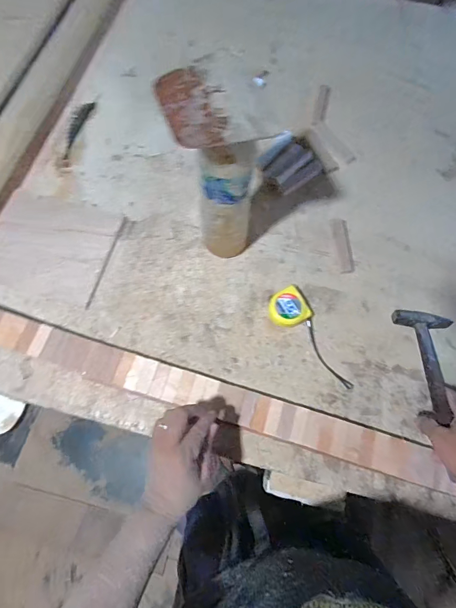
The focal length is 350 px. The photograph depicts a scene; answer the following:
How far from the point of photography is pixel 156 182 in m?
0.741

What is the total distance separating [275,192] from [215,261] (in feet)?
0.632

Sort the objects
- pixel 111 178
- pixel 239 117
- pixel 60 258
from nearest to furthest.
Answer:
1. pixel 239 117
2. pixel 60 258
3. pixel 111 178

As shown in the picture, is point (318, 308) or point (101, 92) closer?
point (318, 308)

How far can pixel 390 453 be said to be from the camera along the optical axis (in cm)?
55.7

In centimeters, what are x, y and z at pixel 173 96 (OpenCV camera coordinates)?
(-6.3, -23.7, 39.6)

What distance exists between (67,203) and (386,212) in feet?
2.151

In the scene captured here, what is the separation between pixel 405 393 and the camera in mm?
600

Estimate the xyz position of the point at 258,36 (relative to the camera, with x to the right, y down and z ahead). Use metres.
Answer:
(0.078, -0.682, 0.885)

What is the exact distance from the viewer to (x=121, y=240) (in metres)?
0.694

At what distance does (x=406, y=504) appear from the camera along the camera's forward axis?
552mm

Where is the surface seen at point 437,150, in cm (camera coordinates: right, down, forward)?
(45.4, -33.4, 75.4)

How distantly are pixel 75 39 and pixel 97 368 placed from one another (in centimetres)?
79.2

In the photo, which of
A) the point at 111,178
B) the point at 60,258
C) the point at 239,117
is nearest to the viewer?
the point at 239,117

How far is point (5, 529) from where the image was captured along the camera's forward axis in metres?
1.247

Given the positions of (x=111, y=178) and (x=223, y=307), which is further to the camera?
(x=111, y=178)

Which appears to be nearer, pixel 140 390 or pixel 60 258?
pixel 140 390

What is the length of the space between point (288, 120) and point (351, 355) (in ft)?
1.815

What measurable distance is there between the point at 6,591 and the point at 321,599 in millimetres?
1425

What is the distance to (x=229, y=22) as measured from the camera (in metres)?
0.907

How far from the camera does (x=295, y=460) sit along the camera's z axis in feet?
1.888

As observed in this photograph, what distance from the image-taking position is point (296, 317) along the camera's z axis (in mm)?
617

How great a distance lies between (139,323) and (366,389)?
0.423 metres
